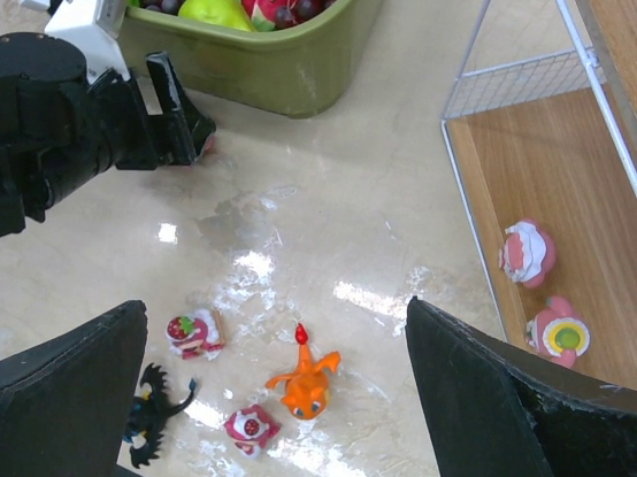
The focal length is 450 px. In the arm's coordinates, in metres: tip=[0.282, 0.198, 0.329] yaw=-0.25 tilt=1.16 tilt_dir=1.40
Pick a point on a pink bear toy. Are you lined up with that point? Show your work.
Pink bear toy: at (559, 335)
Where the gripper would land, going straight down: (335, 357)
Error right in the picture ≈ 0.179 m
Error up in the picture ≈ 0.013 m
Picture right, in the arm's axes = (cos(yaw), sin(yaw)) = (cos(-0.25), sin(-0.25)) = (0.969, -0.247)
Picture up, in the arm's axes = (-sin(yaw), cos(yaw)) = (0.247, 0.969)
Move = error right × picture right + error up × picture up = 0.179 × (0.969, -0.247) + 0.013 × (0.247, 0.969) = (0.177, -0.032) m
Target = tip + move = (0.282, 0.198) + (0.177, -0.032) = (0.459, 0.166) m
Distance to move = √(0.177² + (-0.032)²) = 0.180 m
Lined up (within 0.02 m)? 0.180 ≥ 0.02, so no
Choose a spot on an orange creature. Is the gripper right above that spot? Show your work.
Orange creature: at (306, 398)
Where the gripper would land, going straight down: (335, 357)
Error right in the picture ≈ -0.024 m
Error up in the picture ≈ -0.035 m
Picture right, in the arm's axes = (cos(yaw), sin(yaw)) = (cos(-0.25), sin(-0.25)) = (0.969, -0.247)
Picture up, in the arm's axes = (-sin(yaw), cos(yaw)) = (0.247, 0.969)
Move = error right × picture right + error up × picture up = -0.024 × (0.969, -0.247) + (-0.035) × (0.247, 0.969) = (-0.032, -0.028) m
Target = tip + move = (0.282, 0.198) + (-0.032, -0.028) = (0.250, 0.170) m
Distance to move = √((-0.032)² + (-0.028)²) = 0.043 m
Lined up (within 0.02 m)? 0.043 ≥ 0.02, so no
